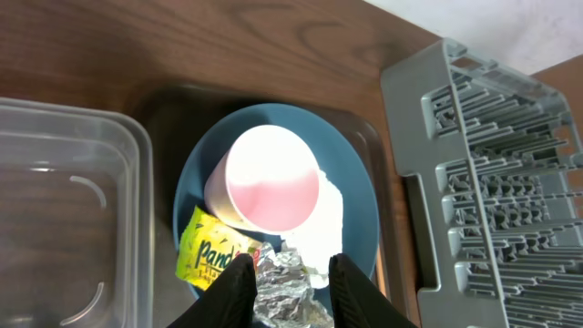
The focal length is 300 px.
<question>Would the tool's pointing direction hit within 4 centimetres of the blue bowl at (337, 156)? (Y/N)</question>
<answer>N</answer>
<question>Would the tool's pointing direction hit within 2 centimetres of the pale-pink cup at (261, 187)? (Y/N)</question>
<answer>N</answer>
<question>Estimate the straight-line distance from the gripper tips to the foil wrapper at (286, 308). (in centimetres)</question>
<answer>15.3 centimetres</answer>
